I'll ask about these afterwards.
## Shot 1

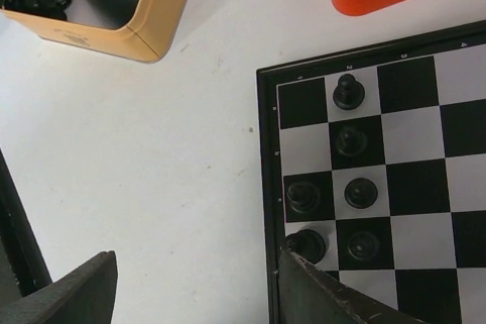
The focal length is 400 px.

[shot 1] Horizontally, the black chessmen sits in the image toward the right.
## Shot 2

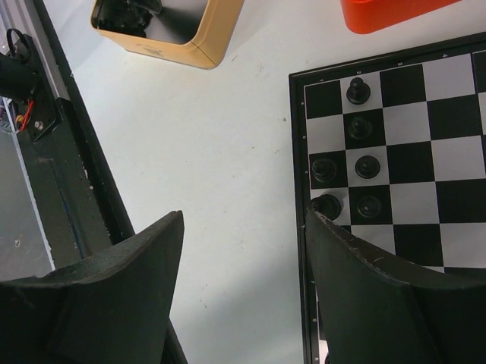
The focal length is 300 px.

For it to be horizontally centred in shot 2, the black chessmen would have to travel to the left.
